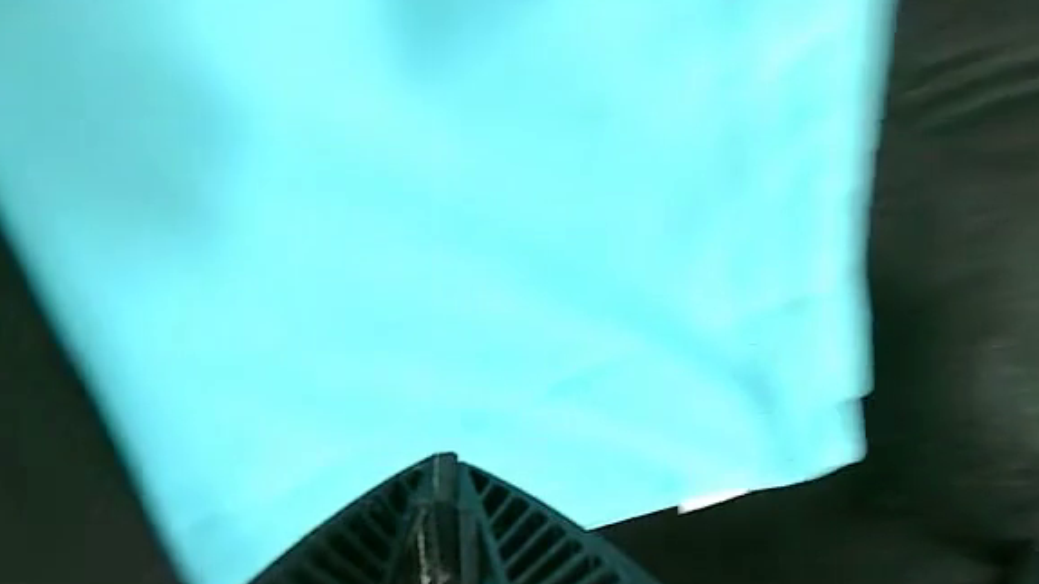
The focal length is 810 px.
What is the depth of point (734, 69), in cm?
18.0
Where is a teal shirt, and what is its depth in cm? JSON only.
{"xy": [512, 219], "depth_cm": 19.1}
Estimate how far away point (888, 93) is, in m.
0.180
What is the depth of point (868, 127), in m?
0.184
